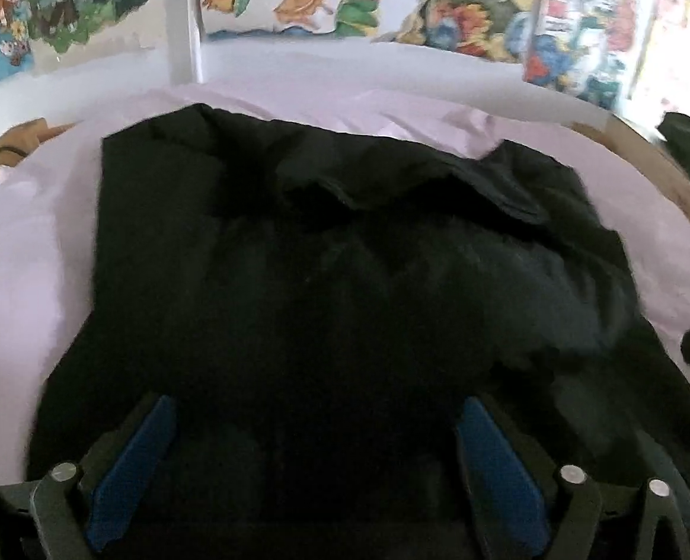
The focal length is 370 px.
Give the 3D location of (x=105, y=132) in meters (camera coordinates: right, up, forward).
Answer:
(-0.255, 0.164, 0.307)

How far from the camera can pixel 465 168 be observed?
10.23 inches

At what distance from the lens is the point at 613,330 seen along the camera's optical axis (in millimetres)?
240

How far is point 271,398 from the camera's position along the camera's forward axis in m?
0.164

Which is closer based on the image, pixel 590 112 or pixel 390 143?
pixel 390 143

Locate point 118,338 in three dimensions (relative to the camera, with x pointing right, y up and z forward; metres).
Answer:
(-0.126, -0.032, 0.173)

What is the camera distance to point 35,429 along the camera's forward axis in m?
0.132

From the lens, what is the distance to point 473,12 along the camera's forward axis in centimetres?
43.4

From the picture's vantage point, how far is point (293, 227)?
9.38 inches

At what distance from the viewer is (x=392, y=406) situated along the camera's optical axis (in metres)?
0.166

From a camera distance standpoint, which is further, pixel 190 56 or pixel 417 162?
pixel 190 56

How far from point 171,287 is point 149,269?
0.022 metres

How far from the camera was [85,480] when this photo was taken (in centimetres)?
6.1

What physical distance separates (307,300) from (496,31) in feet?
1.855

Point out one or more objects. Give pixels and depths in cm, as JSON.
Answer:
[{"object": "black padded jacket", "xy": [343, 278], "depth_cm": 21.2}]

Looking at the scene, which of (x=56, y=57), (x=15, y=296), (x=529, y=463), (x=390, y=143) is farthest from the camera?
(x=56, y=57)

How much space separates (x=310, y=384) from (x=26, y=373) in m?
0.177

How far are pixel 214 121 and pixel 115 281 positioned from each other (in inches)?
6.67
